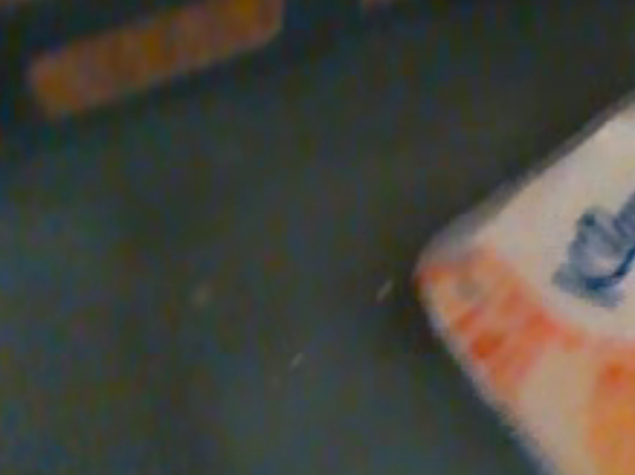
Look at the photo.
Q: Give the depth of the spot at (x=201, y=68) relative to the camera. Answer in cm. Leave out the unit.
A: 11.5
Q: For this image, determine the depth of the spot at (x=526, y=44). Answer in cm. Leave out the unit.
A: 12.8
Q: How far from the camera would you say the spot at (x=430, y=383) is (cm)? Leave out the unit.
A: 12.3
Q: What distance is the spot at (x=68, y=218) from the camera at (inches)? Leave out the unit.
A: 4.8
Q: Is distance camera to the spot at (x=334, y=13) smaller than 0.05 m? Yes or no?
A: No
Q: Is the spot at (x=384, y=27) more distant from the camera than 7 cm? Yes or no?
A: Yes
